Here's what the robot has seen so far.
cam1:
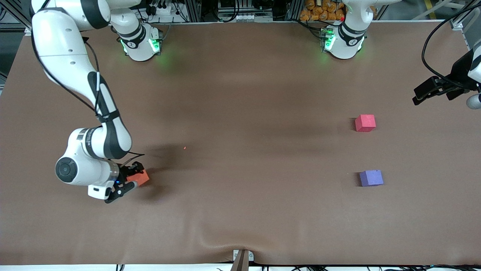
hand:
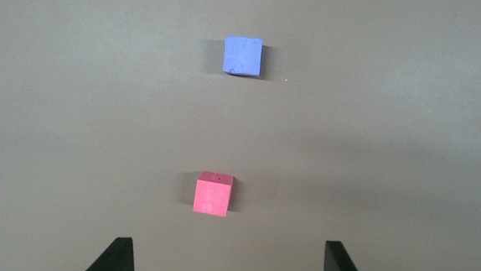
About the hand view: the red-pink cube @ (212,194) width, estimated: 6.3 centimetres.
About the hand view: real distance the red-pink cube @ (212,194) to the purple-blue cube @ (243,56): 24.3 centimetres.
